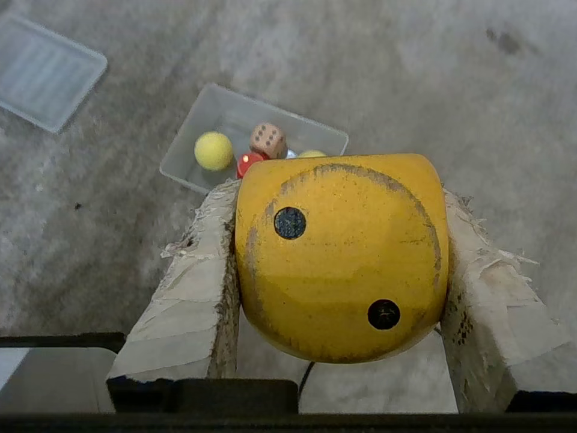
Let me check the distance from the point at 111,91 to the point at 561,266.
a. 19.1 cm
b. 86.9 cm
c. 52.4 cm
d. 31.6 cm
b

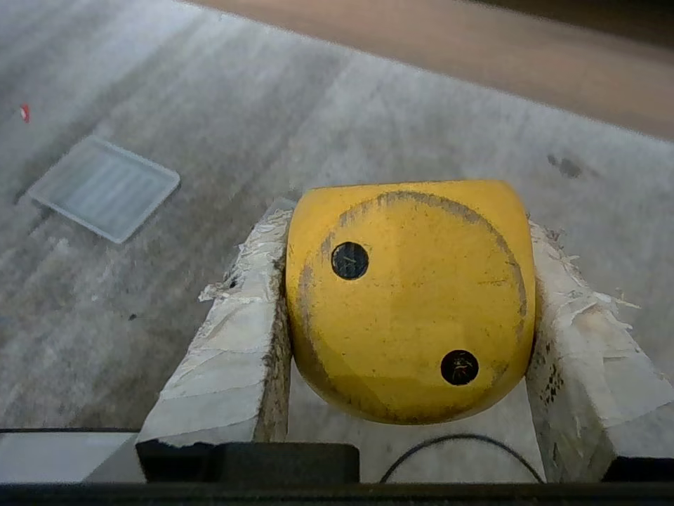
Let me check the distance from the point at 76,417 to the point at 264,58.
a. 31.4 cm
b. 62.2 cm
c. 44.2 cm
d. 87.5 cm
d

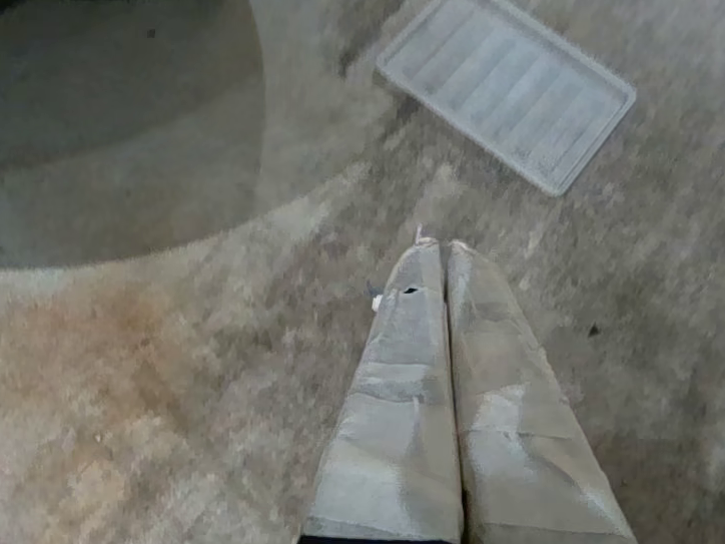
Let me check the distance from the point at 76,243 to the point at 103,30.
a. 41.7 cm
b. 26.7 cm
b

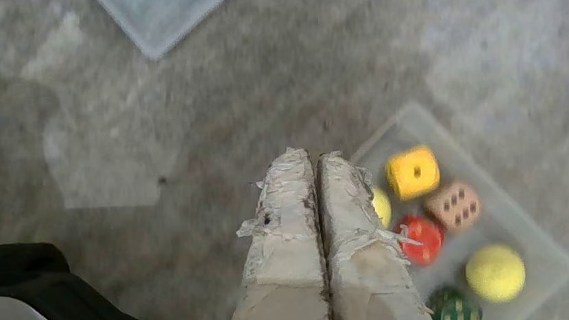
Let me check the distance from the point at 188,118 to the point at 197,132. Give it in centimeters.
2.2 cm

